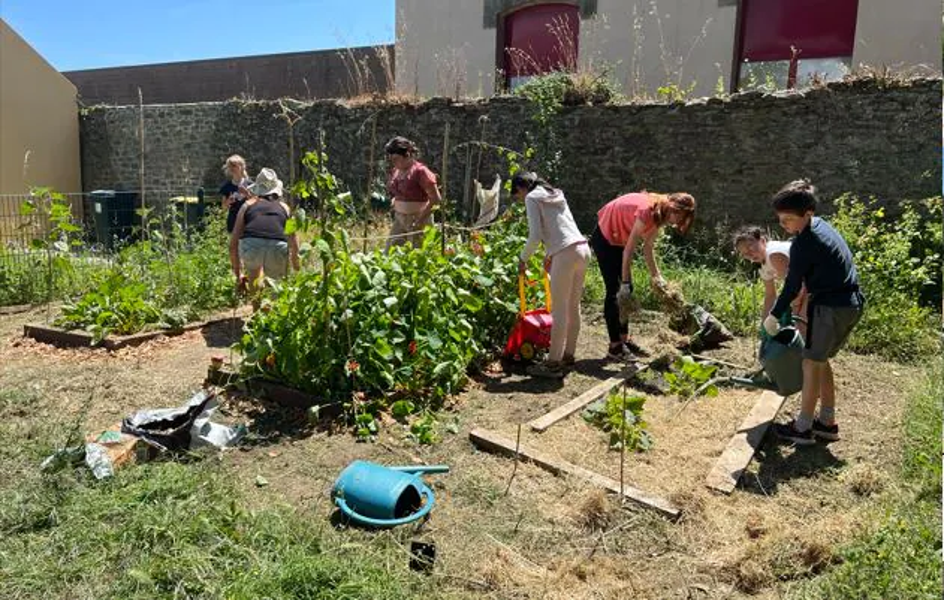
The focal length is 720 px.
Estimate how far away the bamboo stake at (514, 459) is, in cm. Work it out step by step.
Opposite edges: (521, 423), (506, 496)
Physical size ≈ 41.0 cm
Size in pixels = √((521 − 506)² + (496 − 423)²) = 75 px
Distance = focal length × physical size ÷ size in pixels = 720 × 41.0 ÷ 75 = 393.6 cm
